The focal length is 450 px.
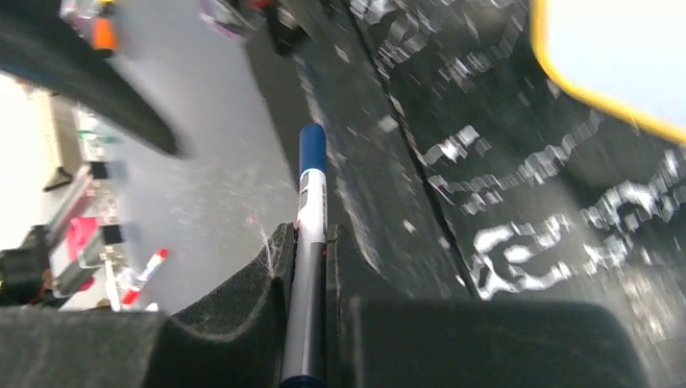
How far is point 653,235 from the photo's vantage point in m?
0.228

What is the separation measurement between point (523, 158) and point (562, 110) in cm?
3.4

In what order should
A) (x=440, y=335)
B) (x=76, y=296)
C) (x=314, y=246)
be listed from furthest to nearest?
1. (x=76, y=296)
2. (x=314, y=246)
3. (x=440, y=335)

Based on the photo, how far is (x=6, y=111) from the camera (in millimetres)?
2097

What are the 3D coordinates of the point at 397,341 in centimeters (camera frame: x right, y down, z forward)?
(0.4, 1.1, 3.3)

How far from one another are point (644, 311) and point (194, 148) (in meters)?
0.451

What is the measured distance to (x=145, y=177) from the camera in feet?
2.012

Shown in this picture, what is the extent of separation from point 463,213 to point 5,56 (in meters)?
0.255

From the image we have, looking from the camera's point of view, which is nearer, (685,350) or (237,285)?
(237,285)

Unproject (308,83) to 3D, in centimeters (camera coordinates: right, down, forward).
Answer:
(-3.1, -9.6, 39.1)

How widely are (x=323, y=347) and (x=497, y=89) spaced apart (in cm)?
26.5

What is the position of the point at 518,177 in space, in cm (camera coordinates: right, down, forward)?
(10.5, -1.0, 27.2)

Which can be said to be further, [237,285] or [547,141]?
[547,141]

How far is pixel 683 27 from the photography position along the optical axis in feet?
0.516

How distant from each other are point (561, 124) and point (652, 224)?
6.9cm

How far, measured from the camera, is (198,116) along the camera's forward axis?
515mm

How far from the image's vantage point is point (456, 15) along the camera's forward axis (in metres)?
0.295

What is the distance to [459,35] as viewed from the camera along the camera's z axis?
0.964ft

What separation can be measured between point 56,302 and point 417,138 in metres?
0.801

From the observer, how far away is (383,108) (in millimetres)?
338

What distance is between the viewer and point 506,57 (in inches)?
10.80

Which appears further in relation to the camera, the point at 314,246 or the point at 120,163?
the point at 120,163

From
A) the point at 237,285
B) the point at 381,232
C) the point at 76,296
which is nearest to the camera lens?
the point at 237,285
